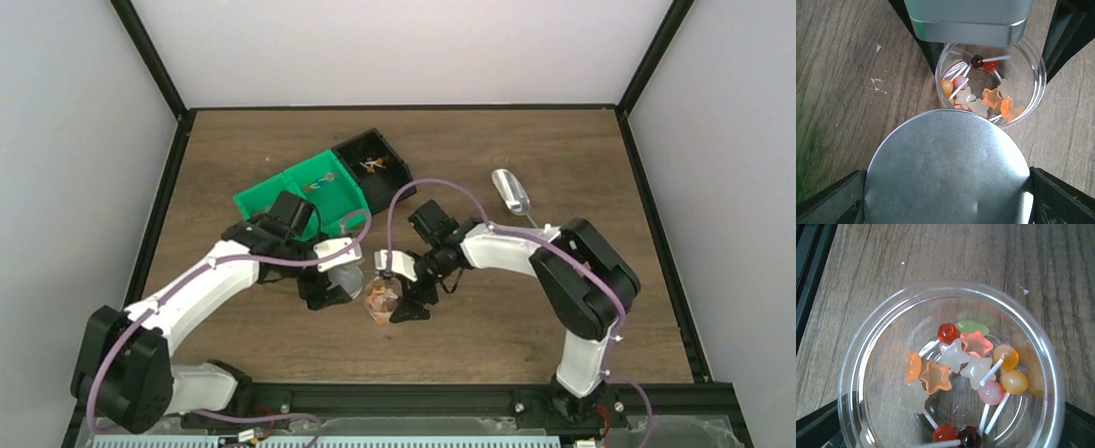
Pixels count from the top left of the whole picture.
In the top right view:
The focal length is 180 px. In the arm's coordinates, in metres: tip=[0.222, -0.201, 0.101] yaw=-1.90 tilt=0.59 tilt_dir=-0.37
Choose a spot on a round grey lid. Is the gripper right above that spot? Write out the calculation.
Round grey lid: pixel (945, 164)
Spot straight below the gripper: (948, 180)
Offset right in the image ≈ -0.002 m
Offset up in the image ≈ 0.010 m
Image right, in the arm's axes = (cos(yaw), sin(yaw)) = (cos(-1.90), sin(-1.90)) = (-0.323, -0.946)
Image up, in the arm's axes = (-sin(yaw), cos(yaw)) = (0.946, -0.323)
Move = offset right · image right + offset up · image up = -0.002 · (-0.323, -0.946) + 0.010 · (0.946, -0.323) = (0.010, -0.001) m
Target = tip + move = (0.222, -0.201) + (0.010, -0.001) = (0.232, -0.202) m
Distance to move = √(0.010² + (-0.001)²) = 0.010 m
Lined up (within 0.02 m)? 0.010 < 0.02, so yes
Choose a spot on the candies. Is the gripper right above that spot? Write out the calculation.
Candies: pixel (978, 107)
Spot straight below the gripper: (948, 180)
Offset right in the image ≈ 0.033 m
Offset up in the image ≈ 0.055 m
Image right, in the arm's axes = (cos(yaw), sin(yaw)) = (cos(-1.90), sin(-1.90)) = (-0.323, -0.946)
Image up, in the arm's axes = (-sin(yaw), cos(yaw)) = (0.946, -0.323)
Move = offset right · image right + offset up · image up = 0.033 · (-0.323, -0.946) + 0.055 · (0.946, -0.323) = (0.041, -0.049) m
Target = tip + move = (0.222, -0.201) + (0.041, -0.049) = (0.263, -0.250) m
Distance to move = √(0.041² + (-0.049)²) = 0.064 m
Lined up (within 0.02 m)? 0.064 ≥ 0.02, so no
